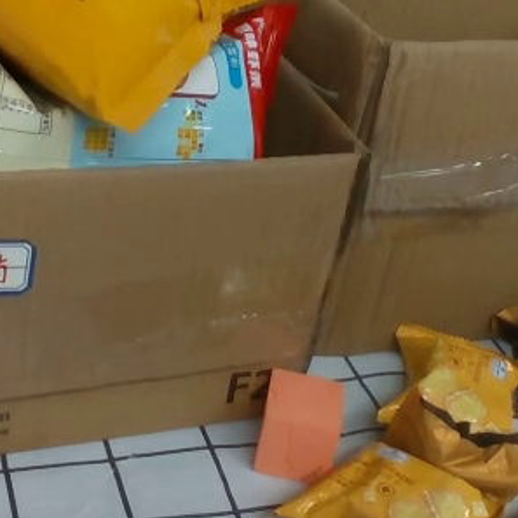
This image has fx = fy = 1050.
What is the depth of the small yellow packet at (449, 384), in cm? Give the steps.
True size: about 5.3 cm
Endpoints: (409, 376), (511, 398)
Apparent size = sqrt((511 - 409)^2 + (398 - 376)^2) = 104 px
Depth = focal length * true size / apparent size = 1050 * 5.3 / 104 = 53.5 cm
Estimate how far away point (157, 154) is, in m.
0.438
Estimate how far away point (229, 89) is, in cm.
45.6
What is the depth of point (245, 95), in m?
0.462
